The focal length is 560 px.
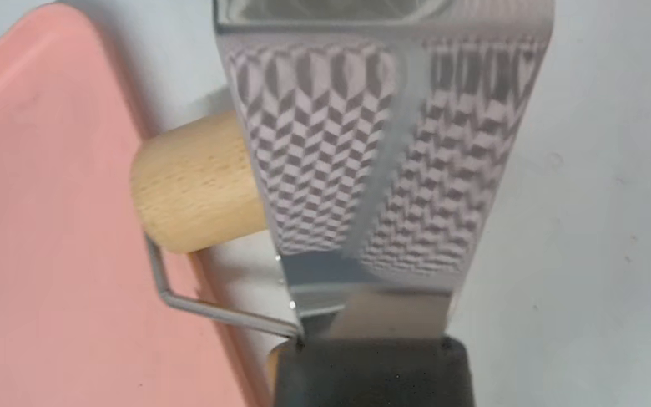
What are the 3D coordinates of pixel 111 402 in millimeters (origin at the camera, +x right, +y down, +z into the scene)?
(-81, 70, 218)

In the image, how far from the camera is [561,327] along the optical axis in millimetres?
163

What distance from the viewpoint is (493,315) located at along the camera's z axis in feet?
0.56

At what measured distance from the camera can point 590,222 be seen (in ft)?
0.53

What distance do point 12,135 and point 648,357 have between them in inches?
9.99

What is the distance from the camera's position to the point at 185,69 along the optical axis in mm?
213

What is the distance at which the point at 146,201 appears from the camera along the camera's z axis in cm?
17.2

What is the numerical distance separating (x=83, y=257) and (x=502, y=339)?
0.16m

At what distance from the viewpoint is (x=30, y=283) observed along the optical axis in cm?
23.8

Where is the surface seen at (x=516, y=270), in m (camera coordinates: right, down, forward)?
(0.057, 0.018, 0.168)

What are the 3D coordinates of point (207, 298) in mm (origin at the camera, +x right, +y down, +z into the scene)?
(-40, 30, 197)

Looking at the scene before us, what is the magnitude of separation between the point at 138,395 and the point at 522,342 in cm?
13.8

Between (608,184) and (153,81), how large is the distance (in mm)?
165

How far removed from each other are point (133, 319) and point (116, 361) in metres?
0.02

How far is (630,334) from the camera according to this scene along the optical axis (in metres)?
0.16

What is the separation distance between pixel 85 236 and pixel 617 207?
19.2cm

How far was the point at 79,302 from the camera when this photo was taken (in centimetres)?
22.7

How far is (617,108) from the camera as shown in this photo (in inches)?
6.31
